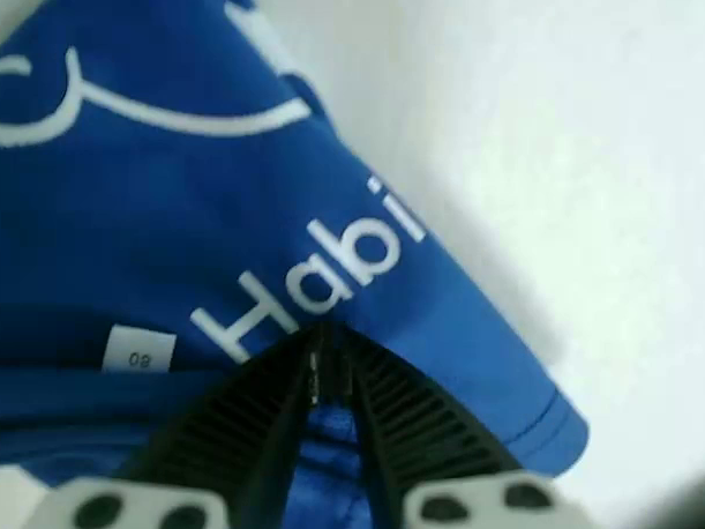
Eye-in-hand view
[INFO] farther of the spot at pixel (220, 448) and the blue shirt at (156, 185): blue shirt at (156, 185)
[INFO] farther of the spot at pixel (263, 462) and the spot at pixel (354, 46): spot at pixel (354, 46)
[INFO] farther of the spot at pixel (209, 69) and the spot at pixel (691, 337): spot at pixel (691, 337)
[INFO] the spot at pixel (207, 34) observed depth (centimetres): 10.7
